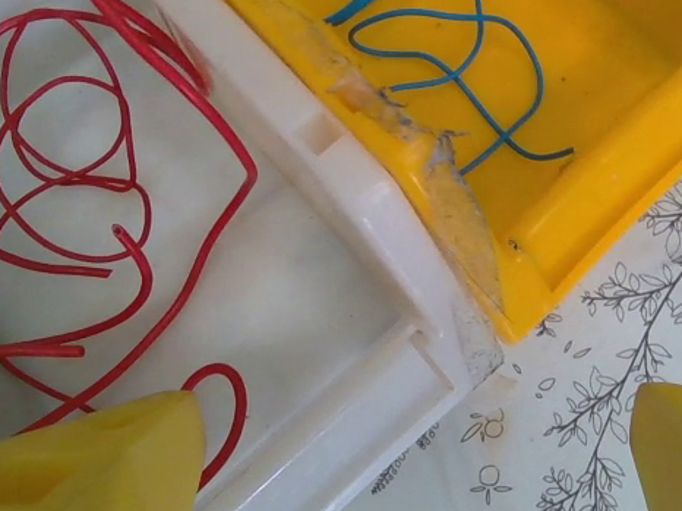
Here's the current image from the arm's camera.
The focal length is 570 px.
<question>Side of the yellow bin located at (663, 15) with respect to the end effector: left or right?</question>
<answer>Easy: right.</answer>
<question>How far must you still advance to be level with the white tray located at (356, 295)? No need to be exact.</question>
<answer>The white tray located at (356, 295) is 8 centimetres ahead.</answer>
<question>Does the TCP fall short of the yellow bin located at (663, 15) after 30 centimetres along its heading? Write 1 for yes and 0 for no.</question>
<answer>0</answer>
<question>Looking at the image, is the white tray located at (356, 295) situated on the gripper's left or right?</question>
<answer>Left, I think.</answer>
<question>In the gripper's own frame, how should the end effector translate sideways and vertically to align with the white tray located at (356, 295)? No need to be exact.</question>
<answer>Aligning the claw with the white tray located at (356, 295) in the tool frame takes 2 centimetres to the left and 3 centimetres down.</answer>
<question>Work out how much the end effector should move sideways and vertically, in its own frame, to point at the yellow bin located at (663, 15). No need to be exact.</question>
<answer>Aligning the claw with the yellow bin located at (663, 15) in the tool frame takes 8 centimetres to the right and 5 centimetres up.</answer>
